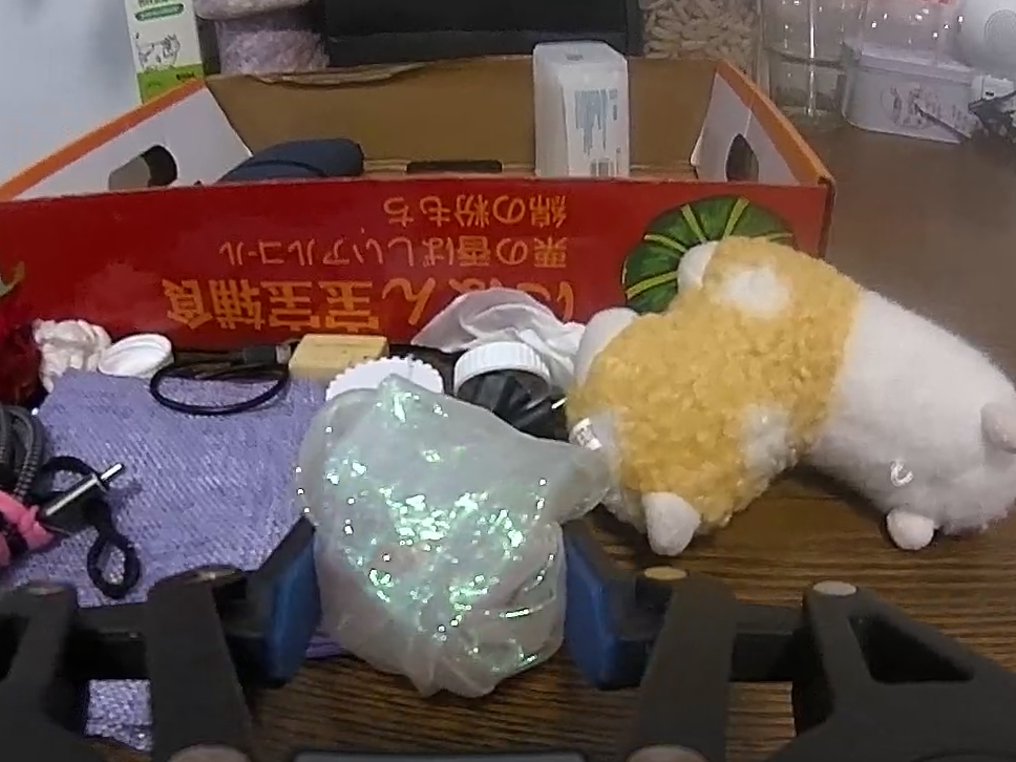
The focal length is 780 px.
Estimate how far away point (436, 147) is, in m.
0.484
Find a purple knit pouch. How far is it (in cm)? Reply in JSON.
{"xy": [204, 492], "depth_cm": 22.6}
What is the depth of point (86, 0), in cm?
80.8
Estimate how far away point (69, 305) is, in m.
0.307
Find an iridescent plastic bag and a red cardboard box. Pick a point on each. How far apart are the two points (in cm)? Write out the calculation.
Iridescent plastic bag: pixel (437, 511), depth ≈ 13.3 cm
Red cardboard box: pixel (197, 260), depth ≈ 28.3 cm
Difference in the image plane ≈ 11.0 cm
Depth difference = 28.3 - 13.3 = 15.0 cm
Straight-line distance = √(difference in the image plane² + depth difference²) = √(11.0² + 15.0²) = 18.6 cm
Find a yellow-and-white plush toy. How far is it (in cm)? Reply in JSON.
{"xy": [775, 364], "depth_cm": 19.1}
